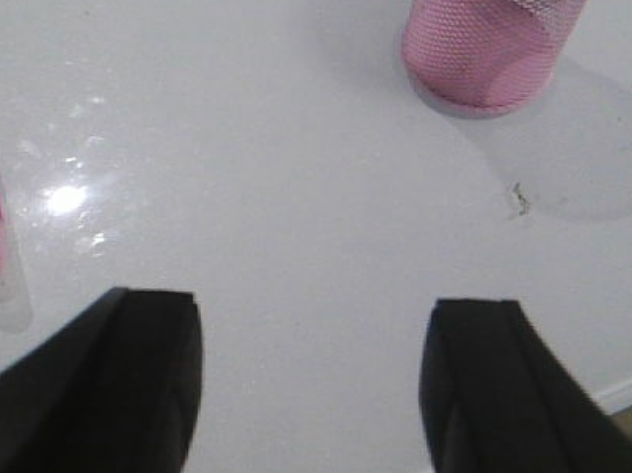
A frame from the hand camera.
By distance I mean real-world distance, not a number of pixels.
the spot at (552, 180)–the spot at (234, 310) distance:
16.7 cm
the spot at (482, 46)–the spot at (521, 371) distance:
27.5 cm
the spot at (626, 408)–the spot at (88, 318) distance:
28.5 cm
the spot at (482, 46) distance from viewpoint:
34.7 cm
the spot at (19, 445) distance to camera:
7.7 cm
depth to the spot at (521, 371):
9.8 cm
